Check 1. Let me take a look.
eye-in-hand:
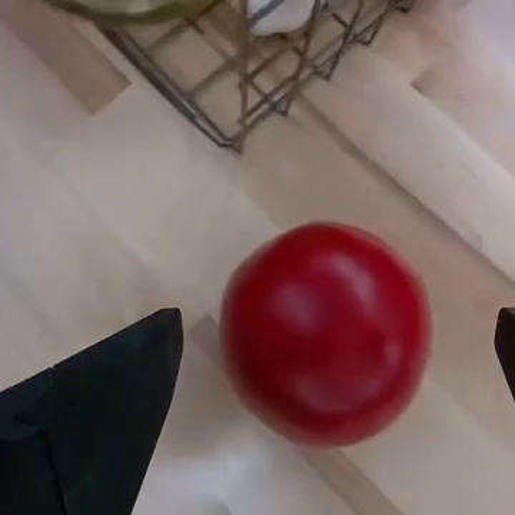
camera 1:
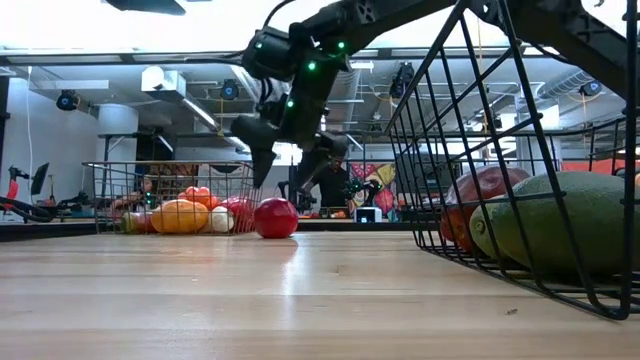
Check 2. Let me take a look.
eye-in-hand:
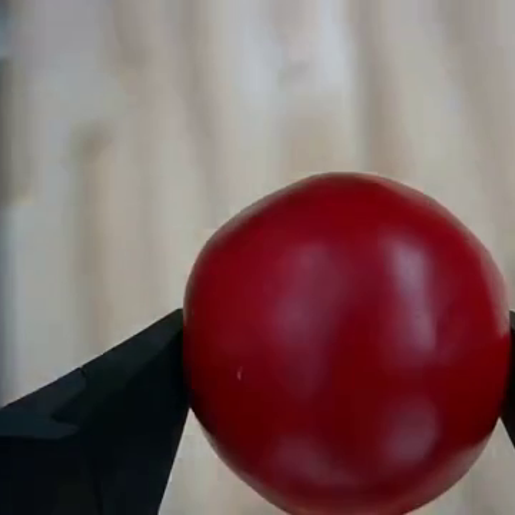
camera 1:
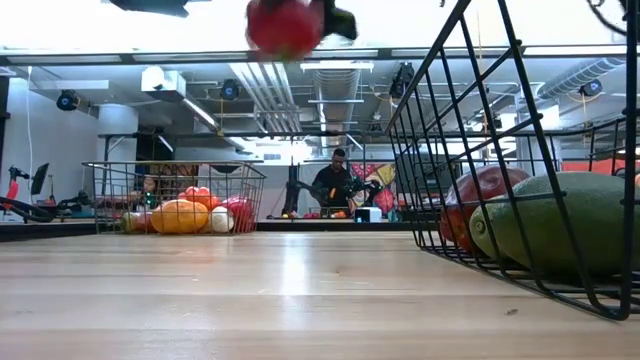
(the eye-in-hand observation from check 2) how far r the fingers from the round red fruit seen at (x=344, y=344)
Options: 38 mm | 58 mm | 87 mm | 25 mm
38 mm
